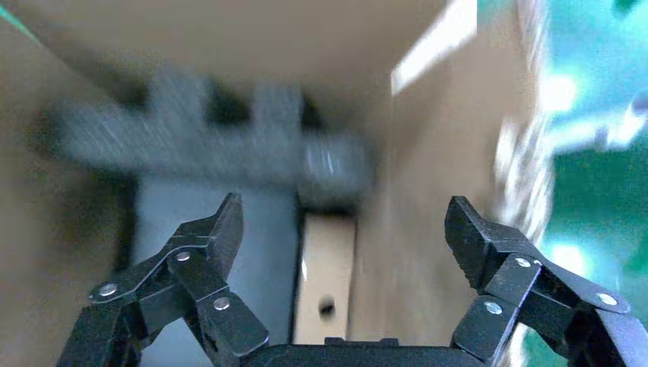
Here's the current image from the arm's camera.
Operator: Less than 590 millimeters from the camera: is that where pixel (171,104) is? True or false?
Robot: true
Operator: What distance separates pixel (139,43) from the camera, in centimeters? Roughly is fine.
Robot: about 22 centimeters
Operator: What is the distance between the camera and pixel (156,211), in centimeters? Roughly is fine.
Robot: about 33 centimeters
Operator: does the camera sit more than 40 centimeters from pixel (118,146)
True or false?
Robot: false
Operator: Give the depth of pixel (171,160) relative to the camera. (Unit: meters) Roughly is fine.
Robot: about 0.26 meters
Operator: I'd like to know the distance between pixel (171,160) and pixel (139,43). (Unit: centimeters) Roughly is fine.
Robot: about 9 centimeters
